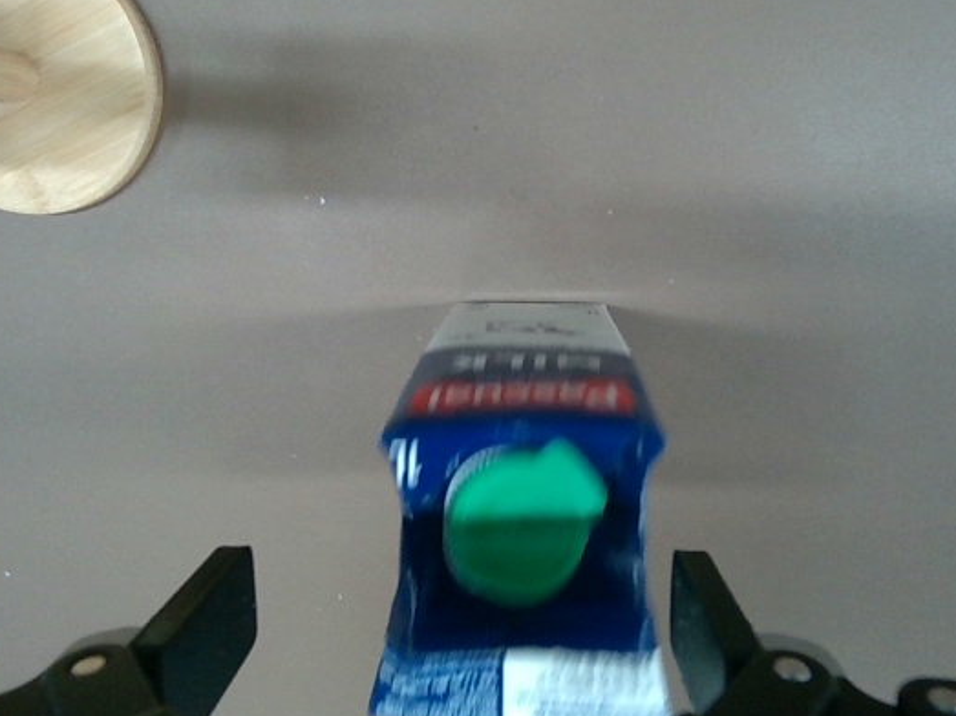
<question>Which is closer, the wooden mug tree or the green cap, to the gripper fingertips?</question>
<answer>green cap</answer>
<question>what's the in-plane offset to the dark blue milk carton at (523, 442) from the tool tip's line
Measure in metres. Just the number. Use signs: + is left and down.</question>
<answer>-0.014, -0.035</answer>
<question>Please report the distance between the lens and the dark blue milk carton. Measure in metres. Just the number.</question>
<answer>0.162</answer>
